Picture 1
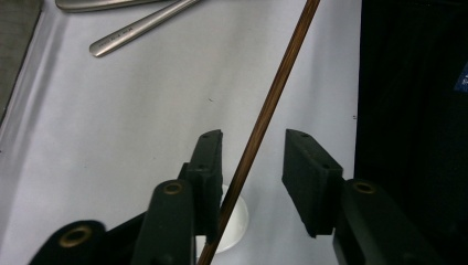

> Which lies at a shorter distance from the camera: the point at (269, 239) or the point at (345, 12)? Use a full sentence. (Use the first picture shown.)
When the point at (269, 239) and the point at (345, 12) are compared by distance to the camera, the closer is the point at (269, 239).
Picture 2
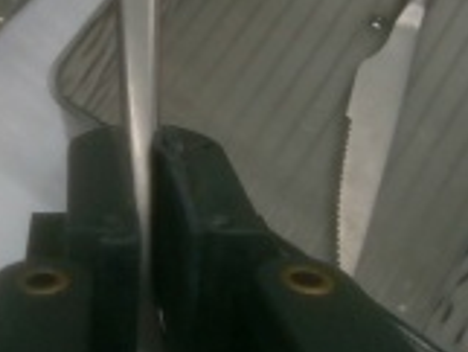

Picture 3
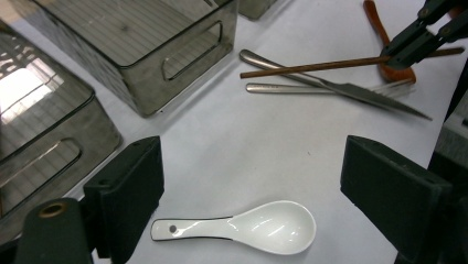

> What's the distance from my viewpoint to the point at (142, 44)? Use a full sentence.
The scene depth at the point at (142, 44) is 30.2cm.
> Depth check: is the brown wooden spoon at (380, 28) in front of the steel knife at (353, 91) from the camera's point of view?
No.
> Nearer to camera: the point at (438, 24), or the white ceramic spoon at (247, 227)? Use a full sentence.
Looking at the point at (438, 24) and the white ceramic spoon at (247, 227), what sits nearer the lens is the white ceramic spoon at (247, 227).
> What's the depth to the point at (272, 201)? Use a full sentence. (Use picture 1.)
The z-distance from the camera to the point at (272, 201) is 16.7cm.
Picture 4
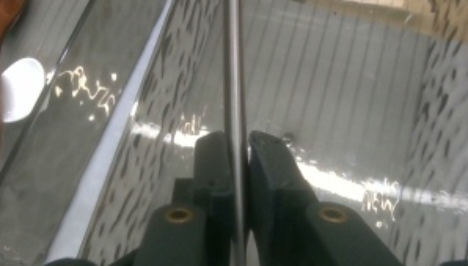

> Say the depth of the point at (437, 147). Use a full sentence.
Relative to the camera, the point at (437, 147) sits at a depth of 18.9cm.
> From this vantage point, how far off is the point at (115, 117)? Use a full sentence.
Looking through the camera, the point at (115, 117) is about 23.9cm away.
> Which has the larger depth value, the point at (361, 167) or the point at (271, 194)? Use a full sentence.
Of the point at (361, 167) and the point at (271, 194), the one with the larger depth is the point at (361, 167).
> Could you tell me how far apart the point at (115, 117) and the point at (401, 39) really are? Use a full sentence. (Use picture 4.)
The point at (115, 117) and the point at (401, 39) are 20.6cm apart.
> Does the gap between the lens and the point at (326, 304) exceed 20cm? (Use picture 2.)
No.
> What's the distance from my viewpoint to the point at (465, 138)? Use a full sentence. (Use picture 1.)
From the lens, the point at (465, 138) is about 18.3cm away.
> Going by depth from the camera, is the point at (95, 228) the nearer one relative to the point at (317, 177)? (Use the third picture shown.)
Yes.
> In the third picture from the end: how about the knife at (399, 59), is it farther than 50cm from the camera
No.
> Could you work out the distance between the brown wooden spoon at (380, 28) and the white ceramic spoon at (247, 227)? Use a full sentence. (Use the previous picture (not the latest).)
The real-world distance between the brown wooden spoon at (380, 28) and the white ceramic spoon at (247, 227) is approximately 34.1cm.
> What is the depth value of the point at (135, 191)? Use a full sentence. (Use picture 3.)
By my estimate, the point at (135, 191) is 7.4cm from the camera.
